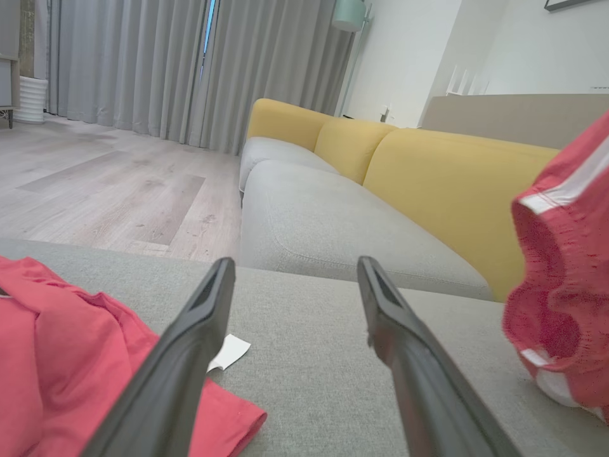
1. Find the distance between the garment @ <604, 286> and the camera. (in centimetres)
approx. 22.9 cm
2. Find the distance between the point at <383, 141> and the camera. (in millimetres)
approx. 1617 mm
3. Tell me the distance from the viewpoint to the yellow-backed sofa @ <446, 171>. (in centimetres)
approx. 107.5 cm
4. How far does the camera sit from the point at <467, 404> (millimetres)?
approx. 61 mm
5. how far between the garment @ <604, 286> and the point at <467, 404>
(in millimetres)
approx. 256 mm
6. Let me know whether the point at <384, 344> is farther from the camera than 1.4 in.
yes
